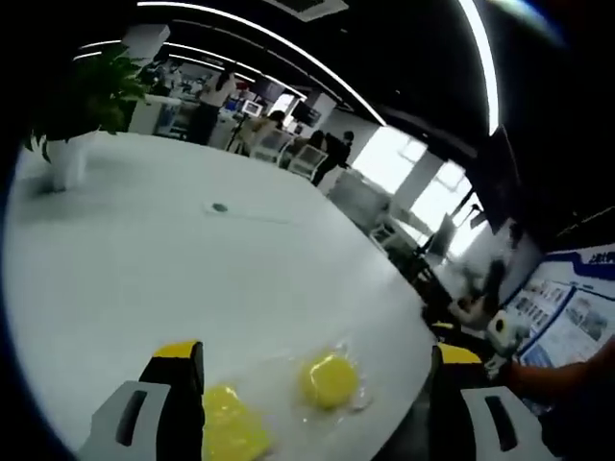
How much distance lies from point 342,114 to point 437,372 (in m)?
7.251

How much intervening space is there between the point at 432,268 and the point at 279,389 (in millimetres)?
845

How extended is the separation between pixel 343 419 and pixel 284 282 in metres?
0.272

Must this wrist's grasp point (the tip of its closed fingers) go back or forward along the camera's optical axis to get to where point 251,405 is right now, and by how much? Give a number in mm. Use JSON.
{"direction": "forward", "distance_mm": 52}

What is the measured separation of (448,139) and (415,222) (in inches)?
80.91

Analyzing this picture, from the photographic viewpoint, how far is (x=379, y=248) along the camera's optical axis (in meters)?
1.478

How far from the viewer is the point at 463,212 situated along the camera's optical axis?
11.217ft

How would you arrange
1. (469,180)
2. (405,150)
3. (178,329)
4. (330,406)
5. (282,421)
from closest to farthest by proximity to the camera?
(282,421), (178,329), (330,406), (469,180), (405,150)

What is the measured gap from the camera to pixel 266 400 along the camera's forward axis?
0.632ft

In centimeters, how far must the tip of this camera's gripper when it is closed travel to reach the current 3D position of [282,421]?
17.2

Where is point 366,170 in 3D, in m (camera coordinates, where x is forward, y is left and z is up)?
(5.181, -1.345, 2.146)

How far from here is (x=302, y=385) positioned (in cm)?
23.5

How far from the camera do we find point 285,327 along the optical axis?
30.9cm

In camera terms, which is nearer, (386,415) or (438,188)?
(386,415)

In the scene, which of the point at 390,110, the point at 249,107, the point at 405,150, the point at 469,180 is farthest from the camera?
the point at 405,150

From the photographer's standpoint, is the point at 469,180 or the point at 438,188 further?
the point at 438,188

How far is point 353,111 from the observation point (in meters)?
5.456

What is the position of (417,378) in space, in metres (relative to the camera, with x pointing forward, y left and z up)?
(0.354, -0.229, -0.299)

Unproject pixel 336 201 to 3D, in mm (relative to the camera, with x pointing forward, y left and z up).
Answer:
(1521, -147, 362)

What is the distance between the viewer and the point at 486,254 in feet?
10.004

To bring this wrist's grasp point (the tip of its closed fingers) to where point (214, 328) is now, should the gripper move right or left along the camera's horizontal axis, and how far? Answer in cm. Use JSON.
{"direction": "left", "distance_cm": 13.6}

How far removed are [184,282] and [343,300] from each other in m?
0.335

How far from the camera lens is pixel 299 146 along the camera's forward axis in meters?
2.852

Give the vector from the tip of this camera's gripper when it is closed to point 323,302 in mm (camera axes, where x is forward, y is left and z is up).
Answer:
(286, -14, -60)

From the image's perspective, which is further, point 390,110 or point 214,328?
point 390,110

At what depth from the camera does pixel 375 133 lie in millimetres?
5014

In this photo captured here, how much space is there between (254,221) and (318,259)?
0.648 feet
